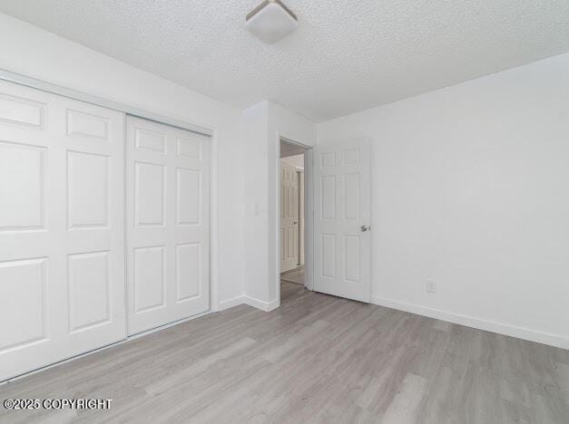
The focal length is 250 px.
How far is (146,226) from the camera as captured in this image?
2.36 metres

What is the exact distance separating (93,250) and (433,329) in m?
3.16

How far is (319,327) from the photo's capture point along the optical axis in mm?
2459

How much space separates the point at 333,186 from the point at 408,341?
1.97m

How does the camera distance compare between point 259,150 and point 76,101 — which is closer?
point 76,101

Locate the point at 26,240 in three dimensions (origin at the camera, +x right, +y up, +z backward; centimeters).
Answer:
(-181, -20, -173)

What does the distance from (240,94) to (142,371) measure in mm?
2711

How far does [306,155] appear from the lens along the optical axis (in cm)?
369

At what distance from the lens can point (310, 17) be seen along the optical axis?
5.51ft

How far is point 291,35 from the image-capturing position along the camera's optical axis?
1.85 meters

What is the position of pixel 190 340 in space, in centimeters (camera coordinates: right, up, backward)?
(-85, -115, -222)

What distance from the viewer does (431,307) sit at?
271 cm

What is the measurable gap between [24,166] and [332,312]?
3012 millimetres

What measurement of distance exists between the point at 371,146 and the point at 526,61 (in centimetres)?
151

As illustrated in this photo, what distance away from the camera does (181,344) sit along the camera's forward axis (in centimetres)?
214

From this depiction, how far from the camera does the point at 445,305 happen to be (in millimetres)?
2627

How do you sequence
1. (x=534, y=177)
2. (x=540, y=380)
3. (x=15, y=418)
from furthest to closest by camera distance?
(x=534, y=177) > (x=540, y=380) > (x=15, y=418)

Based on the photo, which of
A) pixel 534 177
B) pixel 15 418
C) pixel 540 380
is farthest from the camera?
pixel 534 177

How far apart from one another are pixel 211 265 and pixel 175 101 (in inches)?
70.9

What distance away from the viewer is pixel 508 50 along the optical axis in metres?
2.03

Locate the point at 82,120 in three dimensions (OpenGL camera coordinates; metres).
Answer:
(-1.60, 0.72, -1.96)

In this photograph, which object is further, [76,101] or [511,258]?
[511,258]
